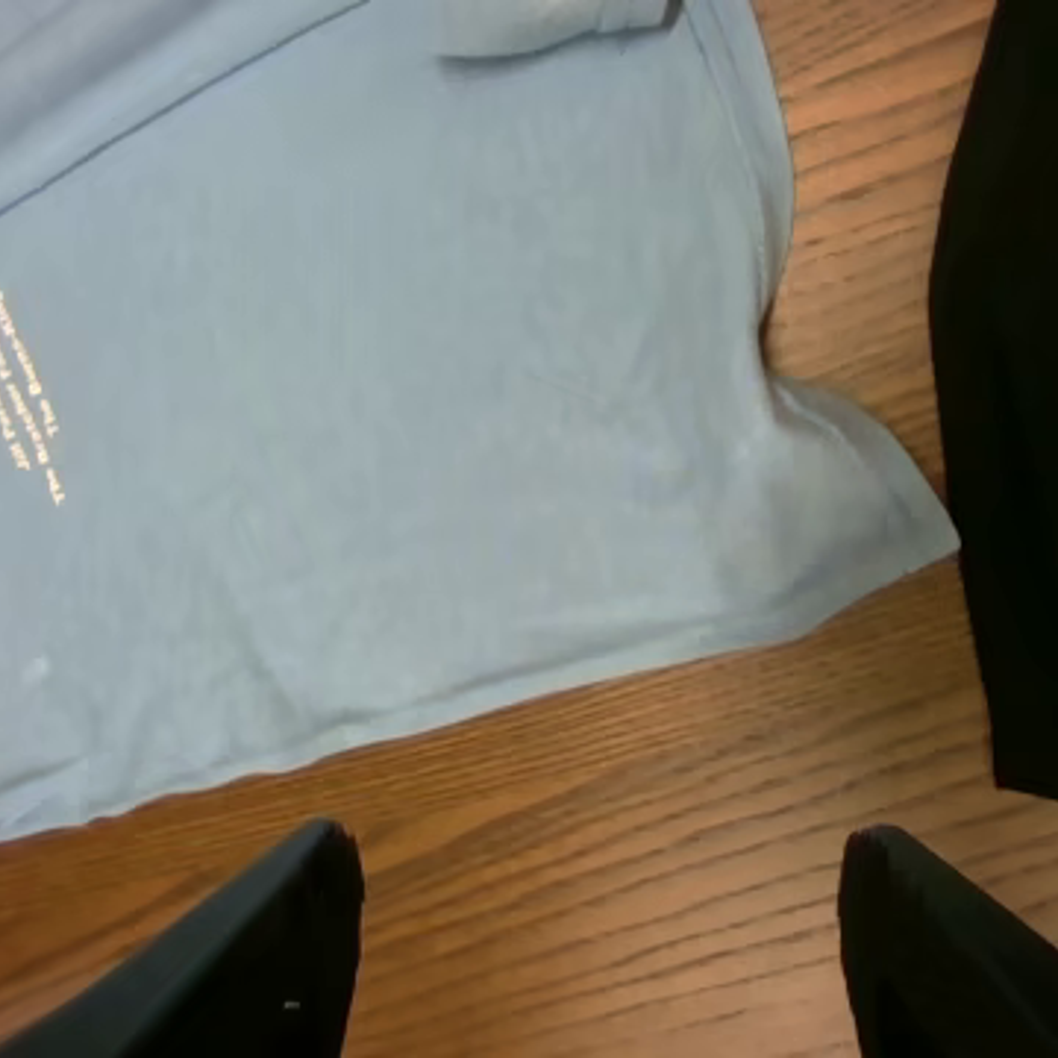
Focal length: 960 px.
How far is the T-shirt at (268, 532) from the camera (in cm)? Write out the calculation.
True size ≈ 20.0 cm
Endpoints: (100, 155), (362, 743)
Size in the image = sqrt((362 - 100)^2 + (743 - 155)^2) = 644 px
Distance from the camera = focal length * true size / size in the image = 960 * 20.0 / 644 = 29.8 cm
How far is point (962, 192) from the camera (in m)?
0.235
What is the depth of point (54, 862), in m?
0.344
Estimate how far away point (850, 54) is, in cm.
24.0
